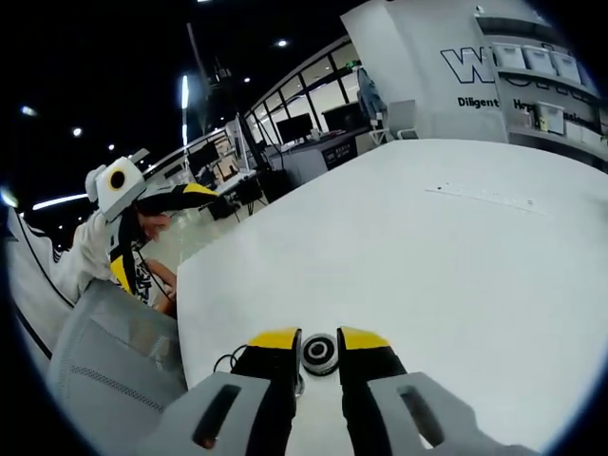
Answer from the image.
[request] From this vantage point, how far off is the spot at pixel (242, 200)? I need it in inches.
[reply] Approximately 148.3 in.
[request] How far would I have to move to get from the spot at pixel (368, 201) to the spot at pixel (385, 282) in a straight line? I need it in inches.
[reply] ~9.7 in
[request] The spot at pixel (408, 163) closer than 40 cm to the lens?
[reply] no
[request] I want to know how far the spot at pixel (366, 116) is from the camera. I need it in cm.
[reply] 211.7 cm or so.
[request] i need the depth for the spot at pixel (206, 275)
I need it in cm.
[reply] Somewhere near 40.9 cm.
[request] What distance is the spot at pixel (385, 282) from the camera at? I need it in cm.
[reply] About 23.6 cm from the camera.
